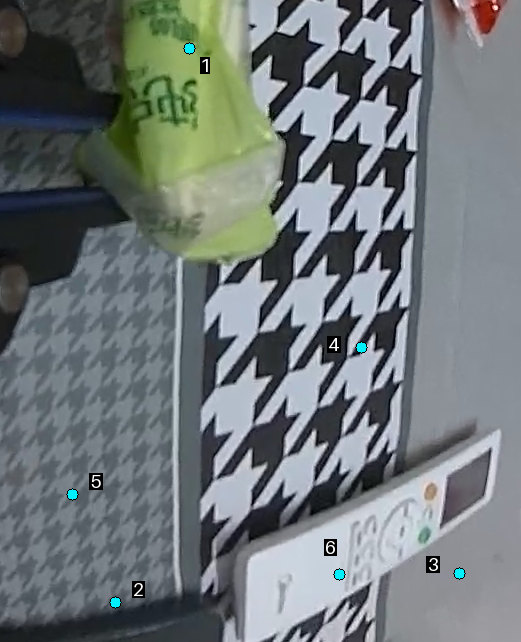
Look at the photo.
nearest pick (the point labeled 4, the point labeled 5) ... The point labeled 5.
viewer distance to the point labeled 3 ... 38 cm.
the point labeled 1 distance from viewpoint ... 10 cm.
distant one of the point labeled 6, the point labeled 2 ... The point labeled 6.
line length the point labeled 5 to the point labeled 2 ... 5 cm.
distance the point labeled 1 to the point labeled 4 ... 18 cm.
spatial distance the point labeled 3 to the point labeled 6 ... 18 cm.
